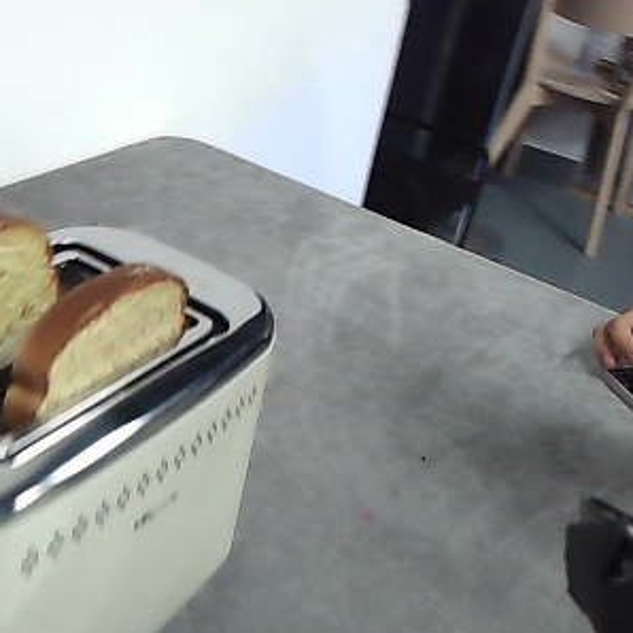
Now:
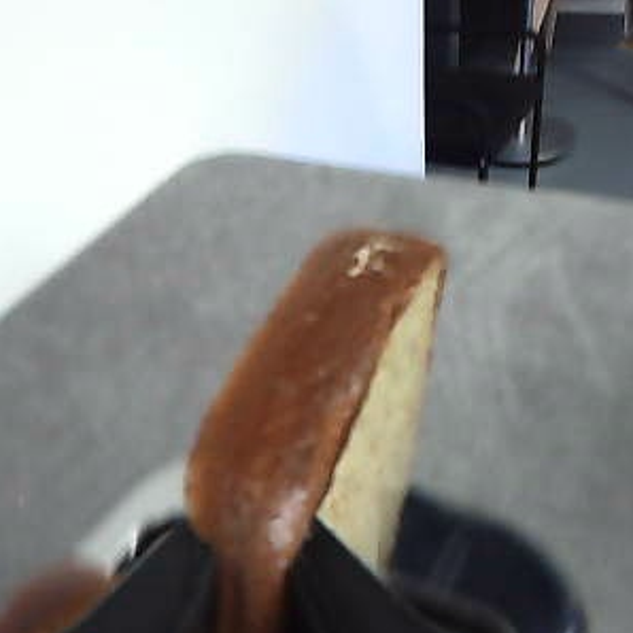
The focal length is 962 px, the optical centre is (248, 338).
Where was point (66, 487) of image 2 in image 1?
hidden
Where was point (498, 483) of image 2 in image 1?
[297, 375]
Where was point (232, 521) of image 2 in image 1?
moved
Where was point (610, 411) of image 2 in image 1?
[391, 358]
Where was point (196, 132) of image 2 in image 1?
[170, 116]
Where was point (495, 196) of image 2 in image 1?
[373, 220]
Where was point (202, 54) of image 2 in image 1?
[191, 58]
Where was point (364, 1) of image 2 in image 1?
[336, 65]
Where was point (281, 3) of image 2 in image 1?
[265, 42]
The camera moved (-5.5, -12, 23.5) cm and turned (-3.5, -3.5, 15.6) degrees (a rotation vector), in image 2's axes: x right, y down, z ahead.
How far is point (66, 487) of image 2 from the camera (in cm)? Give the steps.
In image 1: hidden, so can't triangulate
Depth ≈ 59.3 cm
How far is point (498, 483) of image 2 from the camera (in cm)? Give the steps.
In image 1: (297, 375)
Lens distortion: small
Without the rotation = (297, 375) rotated by (3.5, 3.5, -15.6) degrees = (356, 294)
Shift in y = 294 − 483 = -189 px
Pixels from centre = 294 − 338 = -44 px
Depth = (focal length × move down − pixels from centre × move ahead) ÷ shift = (962 × (-12) − (-44) × 23.5) ÷ (-189) = (-11544 − (-1034)) ÷ (-189) = -10510 ÷ (-189) = 55.6 cm
